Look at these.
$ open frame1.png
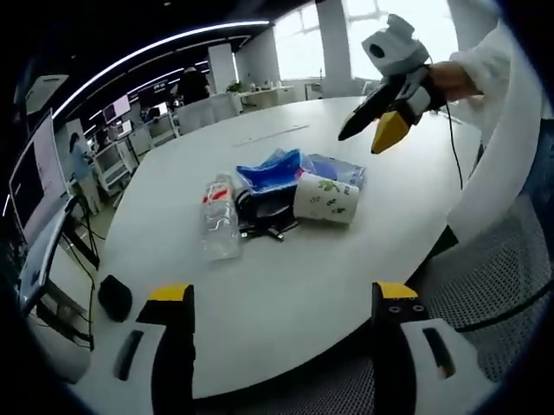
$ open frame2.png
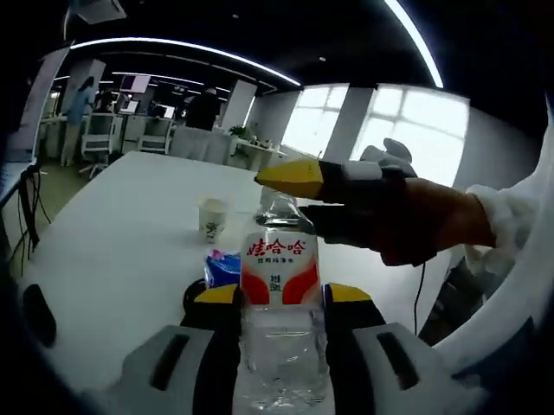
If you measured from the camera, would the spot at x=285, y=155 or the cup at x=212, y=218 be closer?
The cup at x=212, y=218 is closer.
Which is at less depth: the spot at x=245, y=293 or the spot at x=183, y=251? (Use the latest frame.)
The spot at x=245, y=293 is nearer.
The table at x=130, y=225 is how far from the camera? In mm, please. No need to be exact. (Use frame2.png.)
Somewhere near 298 mm.
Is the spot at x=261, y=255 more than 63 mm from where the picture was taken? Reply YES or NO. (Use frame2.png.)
YES
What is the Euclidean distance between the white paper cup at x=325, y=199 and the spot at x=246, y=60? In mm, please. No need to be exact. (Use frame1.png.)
I get 6612 mm.
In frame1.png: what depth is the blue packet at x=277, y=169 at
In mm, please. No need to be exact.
It's 322 mm away.
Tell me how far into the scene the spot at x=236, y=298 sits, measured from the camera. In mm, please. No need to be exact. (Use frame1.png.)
Depth: 190 mm.
